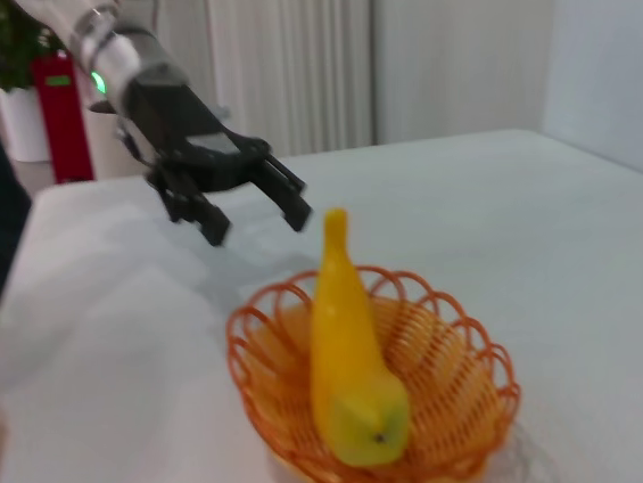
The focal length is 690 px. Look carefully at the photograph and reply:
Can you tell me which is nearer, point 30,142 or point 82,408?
point 82,408

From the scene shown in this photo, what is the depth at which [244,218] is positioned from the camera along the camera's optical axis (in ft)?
2.098

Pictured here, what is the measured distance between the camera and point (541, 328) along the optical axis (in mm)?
425

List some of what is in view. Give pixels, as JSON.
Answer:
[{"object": "banana", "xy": [352, 355]}]

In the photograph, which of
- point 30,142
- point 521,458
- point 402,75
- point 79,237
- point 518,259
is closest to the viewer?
point 521,458

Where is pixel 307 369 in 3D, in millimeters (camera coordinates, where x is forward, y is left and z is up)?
(380, 7, -70)

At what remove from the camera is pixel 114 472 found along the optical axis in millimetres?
329

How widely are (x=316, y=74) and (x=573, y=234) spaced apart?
109.2 cm

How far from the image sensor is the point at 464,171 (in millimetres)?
732

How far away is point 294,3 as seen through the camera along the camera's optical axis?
4.945 ft

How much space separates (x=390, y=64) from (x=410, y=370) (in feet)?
4.019

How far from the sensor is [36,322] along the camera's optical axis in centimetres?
47.4

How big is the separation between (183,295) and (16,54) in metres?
2.733

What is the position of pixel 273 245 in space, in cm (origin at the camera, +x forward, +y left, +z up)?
(57.4, 4.0, -0.3)

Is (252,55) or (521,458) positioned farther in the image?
(252,55)

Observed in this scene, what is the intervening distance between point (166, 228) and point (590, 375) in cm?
38.9

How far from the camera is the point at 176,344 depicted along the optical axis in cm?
43.5

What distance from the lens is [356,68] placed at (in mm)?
1581
